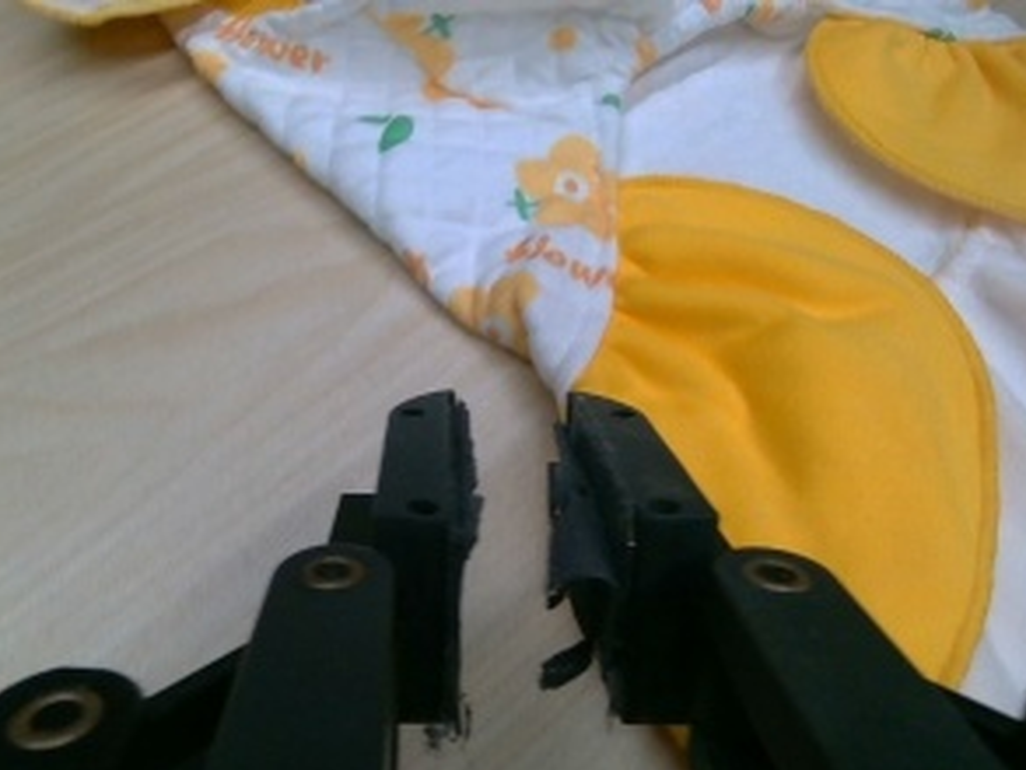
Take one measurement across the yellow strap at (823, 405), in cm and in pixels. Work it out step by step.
True size ≈ 8.3 cm
Endpoints: (621, 267), (994, 522)
Size in pixels = √((994 − 621)² + (522 − 267)²) = 452 px
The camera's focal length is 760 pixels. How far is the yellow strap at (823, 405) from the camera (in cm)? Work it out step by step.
Distance from the camera = focal length × true size ÷ size in pixels = 760 × 8.3 ÷ 452 = 14.0 cm
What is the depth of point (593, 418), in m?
0.099
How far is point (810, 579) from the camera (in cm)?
7.1
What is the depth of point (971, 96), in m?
0.196
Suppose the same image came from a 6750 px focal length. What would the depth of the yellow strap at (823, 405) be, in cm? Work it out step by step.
Distance from the camera = focal length × true size ÷ size in pixels = 6750 × 8.3 ÷ 452 = 123.9 cm
